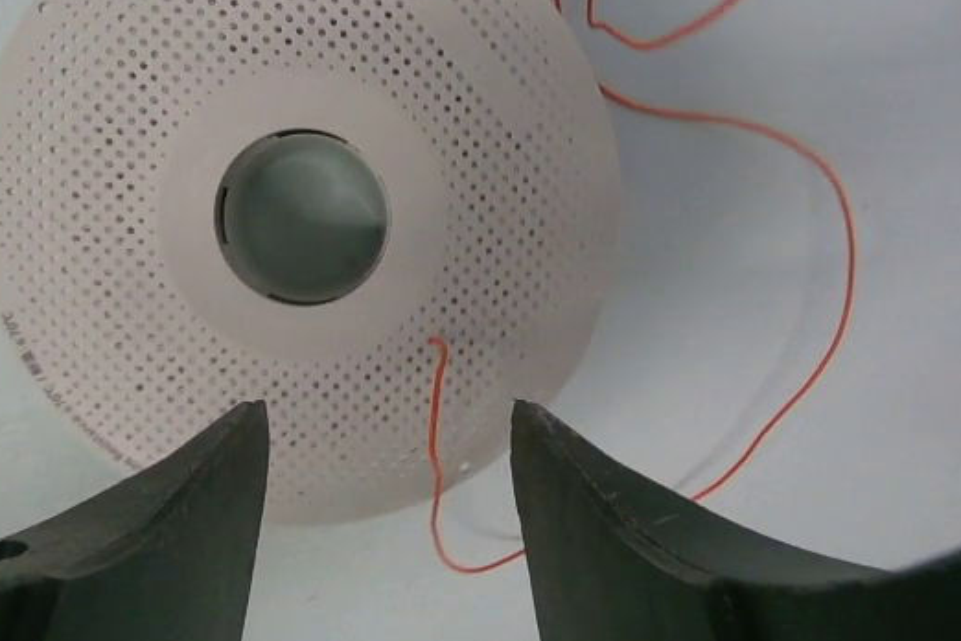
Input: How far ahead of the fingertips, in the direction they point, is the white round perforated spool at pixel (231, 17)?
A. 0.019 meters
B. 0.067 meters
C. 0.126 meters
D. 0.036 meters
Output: C
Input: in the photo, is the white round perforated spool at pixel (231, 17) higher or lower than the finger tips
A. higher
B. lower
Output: A
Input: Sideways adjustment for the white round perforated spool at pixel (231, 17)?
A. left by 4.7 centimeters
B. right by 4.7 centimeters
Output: A
